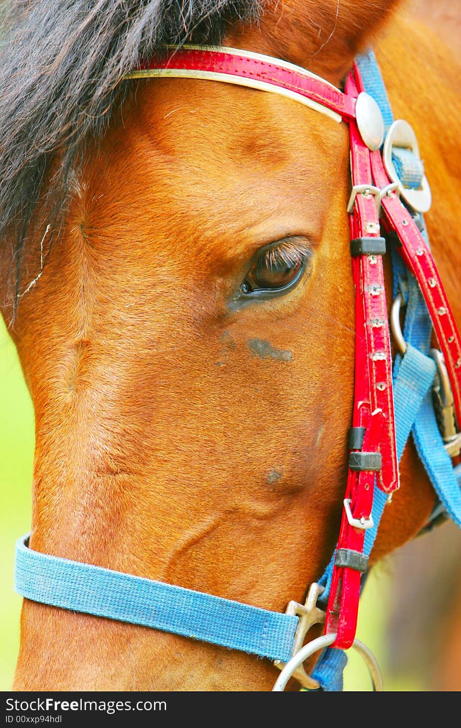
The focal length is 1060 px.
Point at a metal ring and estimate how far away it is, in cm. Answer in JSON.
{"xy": [327, 643], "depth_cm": 62.5}
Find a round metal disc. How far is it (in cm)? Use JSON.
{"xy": [369, 121], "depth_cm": 66.4}
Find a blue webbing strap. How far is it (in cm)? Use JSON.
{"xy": [152, 604], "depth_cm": 58.7}
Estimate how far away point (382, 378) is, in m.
0.64
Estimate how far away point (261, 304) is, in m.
0.61
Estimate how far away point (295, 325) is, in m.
0.62
